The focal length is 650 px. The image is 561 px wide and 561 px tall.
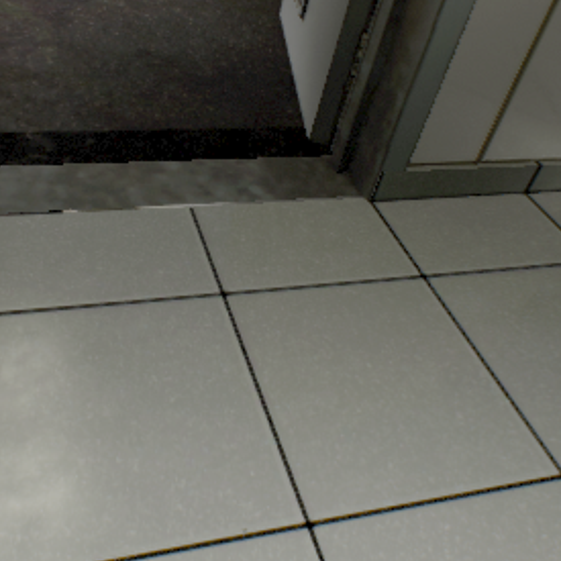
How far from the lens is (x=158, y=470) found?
112 centimetres

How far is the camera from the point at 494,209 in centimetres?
191

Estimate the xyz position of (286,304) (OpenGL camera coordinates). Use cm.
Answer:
(0, -4, -146)

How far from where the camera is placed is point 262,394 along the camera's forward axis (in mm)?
1278

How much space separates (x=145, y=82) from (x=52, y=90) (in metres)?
0.31

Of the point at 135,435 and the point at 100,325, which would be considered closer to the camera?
the point at 135,435

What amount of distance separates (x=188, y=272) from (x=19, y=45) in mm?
1157

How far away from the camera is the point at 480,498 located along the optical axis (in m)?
1.24

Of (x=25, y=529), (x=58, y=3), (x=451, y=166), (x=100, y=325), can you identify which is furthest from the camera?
(x=58, y=3)

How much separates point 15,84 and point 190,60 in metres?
0.63

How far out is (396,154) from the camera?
171cm

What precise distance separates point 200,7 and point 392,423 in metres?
1.92

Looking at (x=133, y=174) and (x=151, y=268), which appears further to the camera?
(x=133, y=174)

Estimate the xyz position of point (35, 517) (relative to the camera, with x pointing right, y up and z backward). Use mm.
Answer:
(-380, -357, -1014)

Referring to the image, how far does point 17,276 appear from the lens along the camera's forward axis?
1.33 m

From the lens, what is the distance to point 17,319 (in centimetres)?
125

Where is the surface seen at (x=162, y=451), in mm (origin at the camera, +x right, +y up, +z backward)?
(-209, -285, -1144)

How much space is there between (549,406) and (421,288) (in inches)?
13.7

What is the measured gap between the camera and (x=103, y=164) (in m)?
1.66

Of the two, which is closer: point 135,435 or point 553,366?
point 135,435

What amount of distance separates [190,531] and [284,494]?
0.56 ft

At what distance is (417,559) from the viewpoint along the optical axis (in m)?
1.14

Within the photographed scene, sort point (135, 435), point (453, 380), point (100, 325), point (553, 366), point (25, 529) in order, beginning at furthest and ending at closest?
point (553, 366) > point (453, 380) > point (100, 325) > point (135, 435) > point (25, 529)
